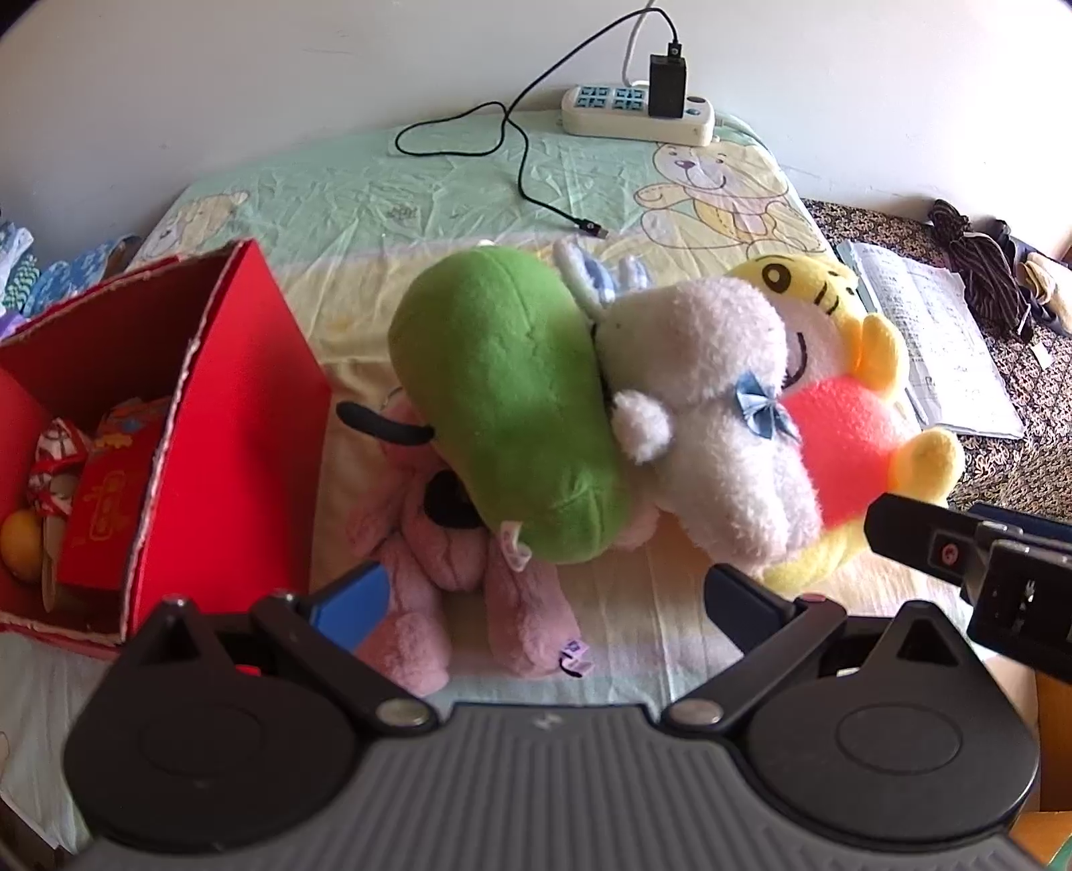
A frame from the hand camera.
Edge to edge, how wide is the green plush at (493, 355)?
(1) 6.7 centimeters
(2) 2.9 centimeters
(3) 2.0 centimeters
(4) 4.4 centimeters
1
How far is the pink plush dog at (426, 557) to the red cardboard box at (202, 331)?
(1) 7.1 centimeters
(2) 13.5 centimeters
2
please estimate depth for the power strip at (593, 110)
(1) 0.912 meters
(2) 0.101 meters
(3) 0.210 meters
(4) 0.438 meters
4
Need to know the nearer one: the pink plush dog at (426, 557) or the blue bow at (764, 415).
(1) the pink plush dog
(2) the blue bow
2
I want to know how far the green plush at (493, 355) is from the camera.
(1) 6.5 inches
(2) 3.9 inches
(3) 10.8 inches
1
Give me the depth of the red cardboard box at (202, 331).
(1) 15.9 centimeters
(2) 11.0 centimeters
1
